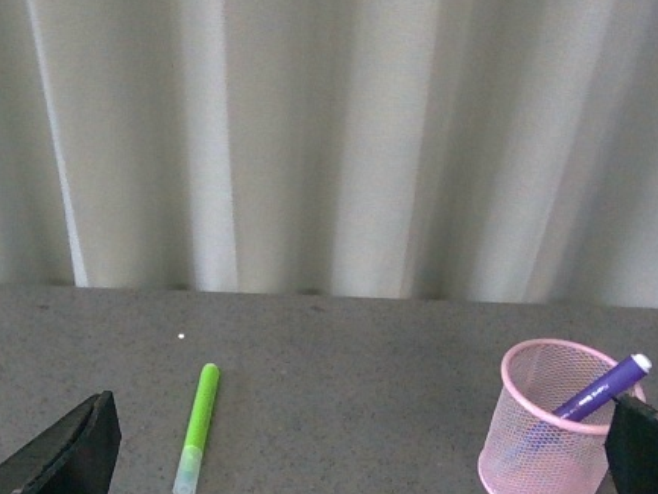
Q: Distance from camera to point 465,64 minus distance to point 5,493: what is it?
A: 50.2 cm
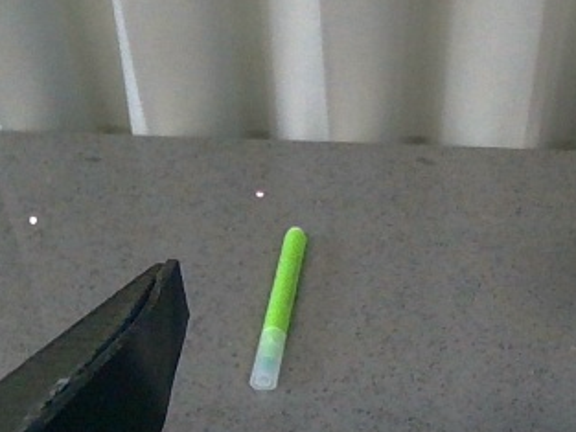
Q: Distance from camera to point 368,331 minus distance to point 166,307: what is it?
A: 37.5 cm
